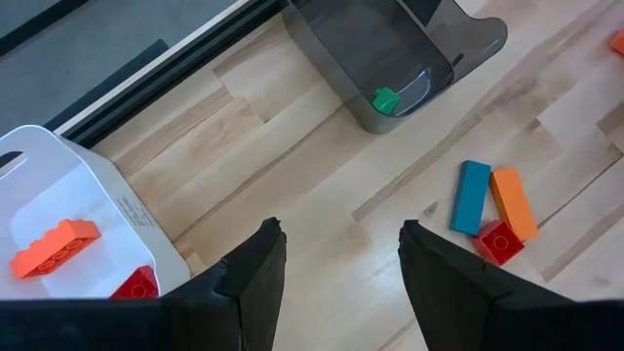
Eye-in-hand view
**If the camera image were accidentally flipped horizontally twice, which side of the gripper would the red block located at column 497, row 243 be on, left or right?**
right

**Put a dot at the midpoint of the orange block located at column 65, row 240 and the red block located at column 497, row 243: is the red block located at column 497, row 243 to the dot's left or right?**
right

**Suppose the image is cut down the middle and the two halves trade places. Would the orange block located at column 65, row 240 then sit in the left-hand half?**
no

